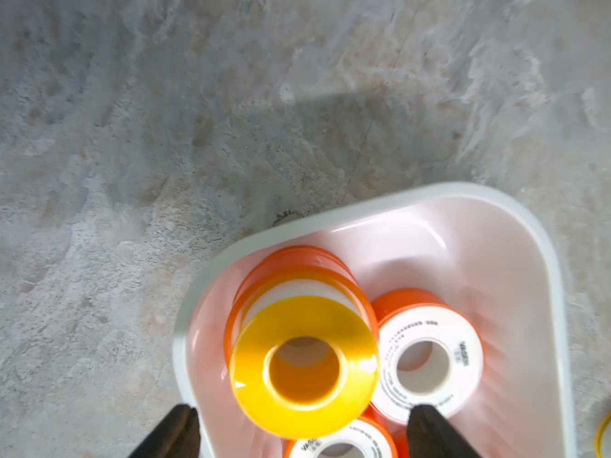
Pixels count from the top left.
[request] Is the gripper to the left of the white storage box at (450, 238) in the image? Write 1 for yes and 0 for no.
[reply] 1
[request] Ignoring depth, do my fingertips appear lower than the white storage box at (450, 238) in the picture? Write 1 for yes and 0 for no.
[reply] 1.
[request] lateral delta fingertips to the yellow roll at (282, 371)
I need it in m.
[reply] 0.009 m left.
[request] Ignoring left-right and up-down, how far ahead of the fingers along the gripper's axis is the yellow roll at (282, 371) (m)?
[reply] 0.029 m.
